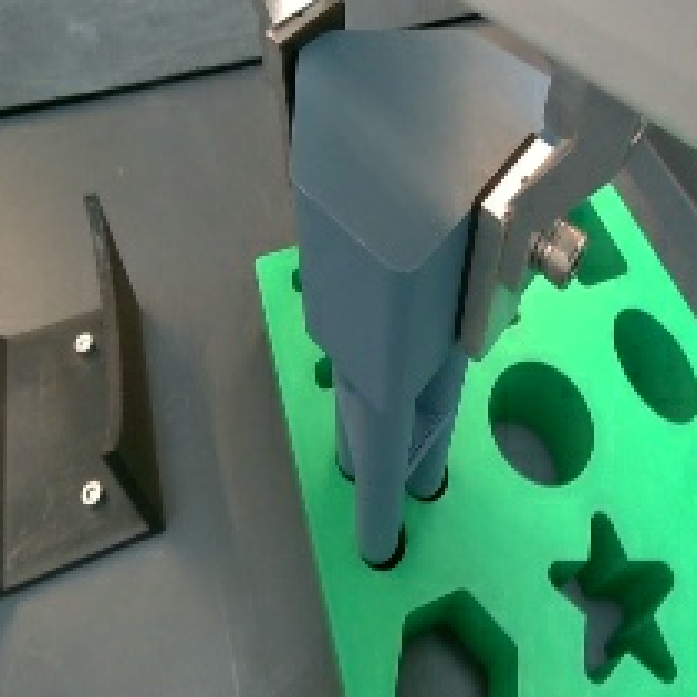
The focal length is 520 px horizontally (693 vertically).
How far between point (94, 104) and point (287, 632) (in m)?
0.345

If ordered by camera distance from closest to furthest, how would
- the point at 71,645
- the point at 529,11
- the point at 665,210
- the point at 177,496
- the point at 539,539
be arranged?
the point at 529,11 < the point at 539,539 < the point at 71,645 < the point at 177,496 < the point at 665,210

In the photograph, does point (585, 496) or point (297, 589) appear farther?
point (297, 589)

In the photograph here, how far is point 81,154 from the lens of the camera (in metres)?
0.393

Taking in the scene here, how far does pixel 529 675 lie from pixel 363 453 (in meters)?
0.107

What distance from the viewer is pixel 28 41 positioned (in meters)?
0.397

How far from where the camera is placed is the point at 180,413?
11.96 inches

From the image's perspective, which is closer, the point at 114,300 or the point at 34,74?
the point at 114,300

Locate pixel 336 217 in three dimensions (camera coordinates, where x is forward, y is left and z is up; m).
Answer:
(0.114, 0.002, 0.022)

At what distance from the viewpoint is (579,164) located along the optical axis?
98 millimetres

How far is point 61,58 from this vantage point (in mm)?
406

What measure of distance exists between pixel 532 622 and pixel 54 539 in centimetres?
23.1

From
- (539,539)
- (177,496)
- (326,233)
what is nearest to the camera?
(326,233)

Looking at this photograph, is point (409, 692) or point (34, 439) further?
point (34, 439)

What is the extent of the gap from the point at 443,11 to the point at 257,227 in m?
0.248

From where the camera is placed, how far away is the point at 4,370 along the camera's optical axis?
306 mm

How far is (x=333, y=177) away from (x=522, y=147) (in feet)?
0.148

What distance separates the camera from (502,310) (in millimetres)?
129

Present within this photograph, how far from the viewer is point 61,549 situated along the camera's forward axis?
26.3 centimetres

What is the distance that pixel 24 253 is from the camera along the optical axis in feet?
1.154

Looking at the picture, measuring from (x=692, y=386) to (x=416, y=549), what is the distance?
0.164 meters

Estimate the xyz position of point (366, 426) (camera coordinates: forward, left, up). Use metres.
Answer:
(0.153, -0.006, -0.017)

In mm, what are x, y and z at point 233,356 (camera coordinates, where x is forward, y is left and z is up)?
(321, 70, -4)
